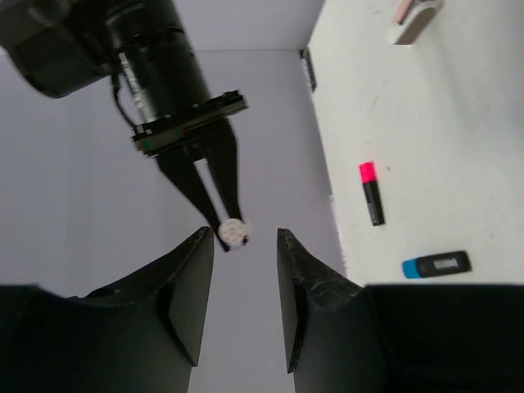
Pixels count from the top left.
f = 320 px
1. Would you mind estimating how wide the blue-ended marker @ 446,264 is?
1.0 in
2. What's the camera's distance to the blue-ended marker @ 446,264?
14.6 in, roughly.
